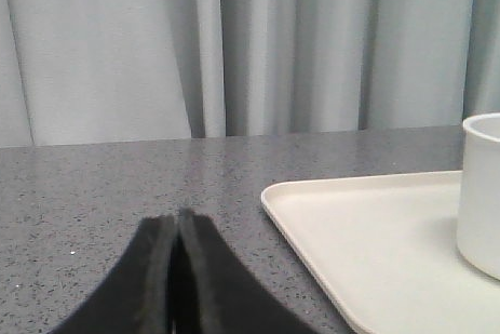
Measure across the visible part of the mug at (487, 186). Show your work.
Real size ≈ 10.4 cm
Endpoints: (487, 114), (487, 275)
Size in pixels = 275 - 114 = 161 px
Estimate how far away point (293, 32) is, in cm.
67.0
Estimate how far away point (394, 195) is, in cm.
45.0
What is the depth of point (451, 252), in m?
0.354
